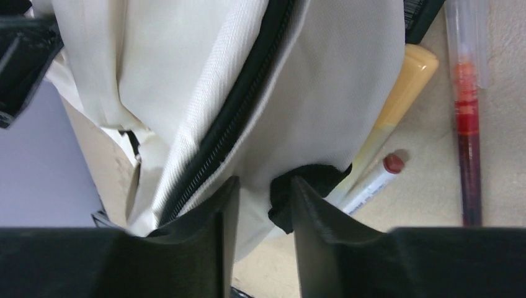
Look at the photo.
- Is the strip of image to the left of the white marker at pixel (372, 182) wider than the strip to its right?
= yes
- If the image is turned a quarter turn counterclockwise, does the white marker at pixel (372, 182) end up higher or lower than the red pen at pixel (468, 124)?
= lower
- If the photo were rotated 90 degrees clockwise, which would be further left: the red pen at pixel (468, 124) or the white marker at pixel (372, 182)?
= the white marker
